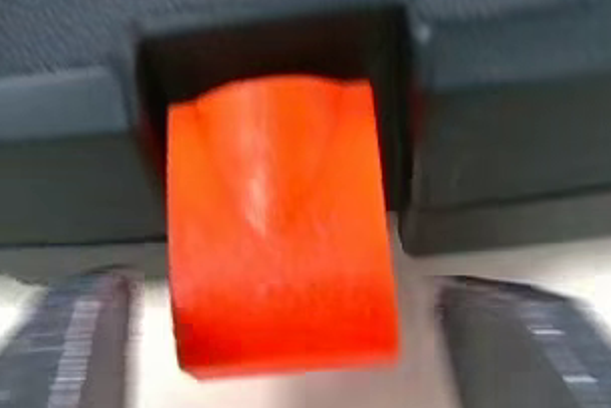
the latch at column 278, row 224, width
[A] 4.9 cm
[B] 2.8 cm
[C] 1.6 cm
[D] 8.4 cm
[B] 2.8 cm
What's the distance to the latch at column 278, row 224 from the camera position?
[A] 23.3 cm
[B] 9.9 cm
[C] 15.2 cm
[B] 9.9 cm
